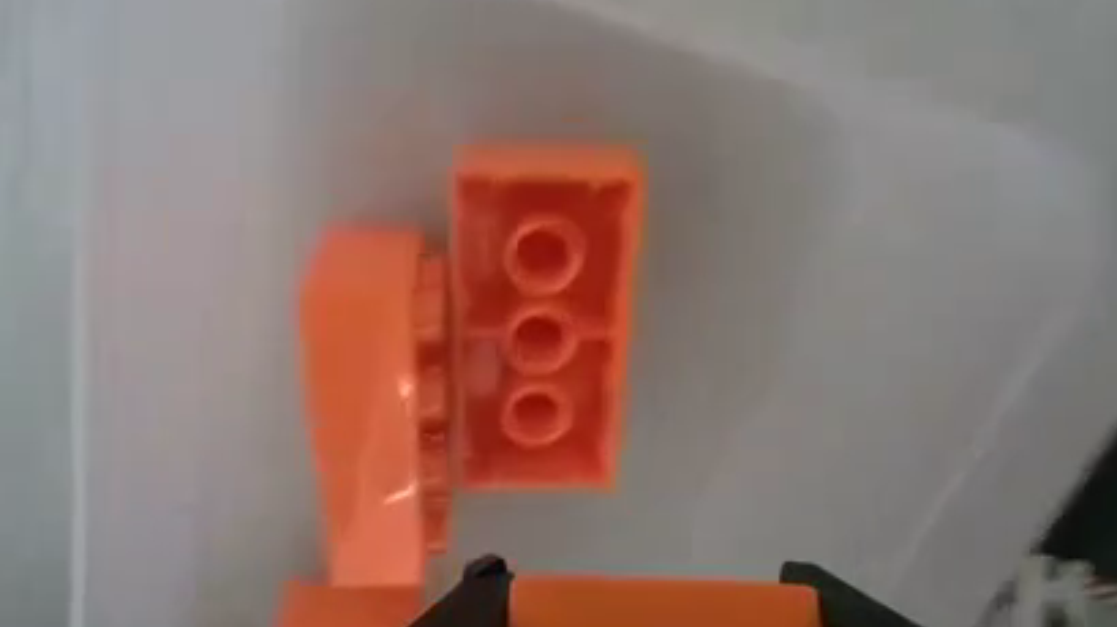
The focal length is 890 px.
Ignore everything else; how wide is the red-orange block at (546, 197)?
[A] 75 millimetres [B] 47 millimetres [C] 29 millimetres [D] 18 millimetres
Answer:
[C]
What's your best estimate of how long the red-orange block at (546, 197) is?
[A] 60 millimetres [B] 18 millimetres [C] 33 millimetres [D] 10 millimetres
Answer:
[A]
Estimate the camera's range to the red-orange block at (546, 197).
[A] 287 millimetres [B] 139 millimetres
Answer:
[B]
